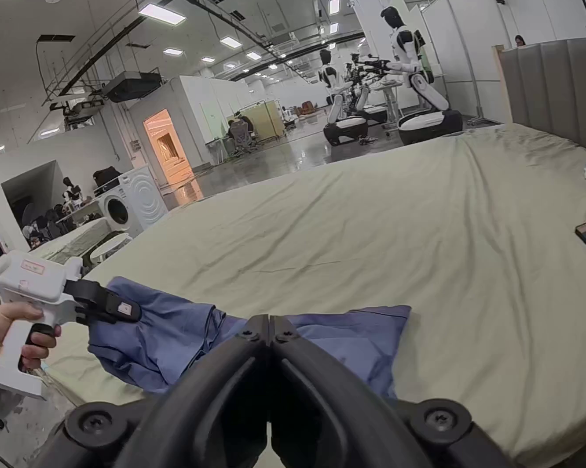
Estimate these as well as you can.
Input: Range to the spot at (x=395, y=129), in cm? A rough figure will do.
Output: 361cm from the camera.
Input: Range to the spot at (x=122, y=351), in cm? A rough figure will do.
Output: Around 28cm.
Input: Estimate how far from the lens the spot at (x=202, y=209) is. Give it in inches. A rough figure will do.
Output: I'd say 45in.
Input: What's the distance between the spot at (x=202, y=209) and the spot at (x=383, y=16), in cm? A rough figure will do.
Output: Somewhere around 267cm.
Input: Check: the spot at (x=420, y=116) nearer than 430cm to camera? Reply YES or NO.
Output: YES
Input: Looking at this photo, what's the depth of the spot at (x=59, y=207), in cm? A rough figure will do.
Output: It's 483cm away.
